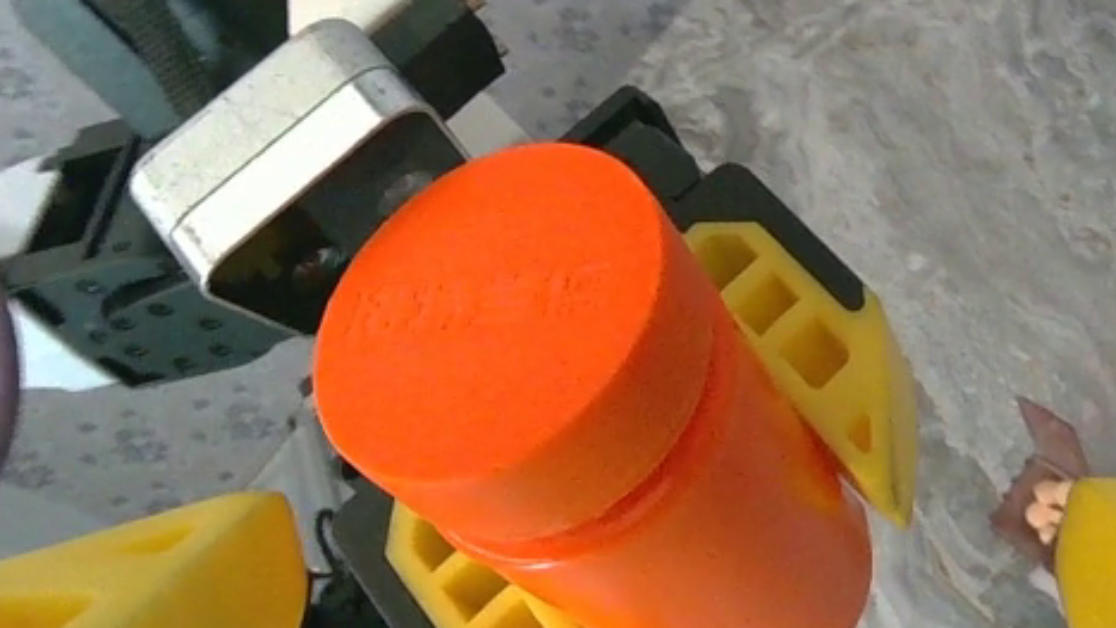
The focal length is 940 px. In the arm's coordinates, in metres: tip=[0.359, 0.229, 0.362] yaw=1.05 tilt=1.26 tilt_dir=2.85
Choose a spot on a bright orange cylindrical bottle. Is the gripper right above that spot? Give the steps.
Bright orange cylindrical bottle: at (536, 368)
Where the gripper would land: below the image
Error right in the image ≈ -0.013 m
Error up in the image ≈ 0.019 m
Image right, in the arm's axes = (cos(yaw), sin(yaw)) = (cos(1.05), sin(1.05)) = (0.498, 0.867)
Image up, in the arm's axes = (-sin(yaw), cos(yaw)) = (-0.867, 0.498)
Move = error right * image right + error up * image up = -0.013 * (0.498, 0.867) + 0.019 * (-0.867, 0.498) = (-0.023, -0.002) m
Target = tip + move = (0.359, 0.229) + (-0.023, -0.002) = (0.336, 0.227) m
Distance to move = sqrt((-0.023)^2 + (-0.002)^2) = 0.023 m
Lined up (within 0.02 m)? 0.023 >= 0.02, so no
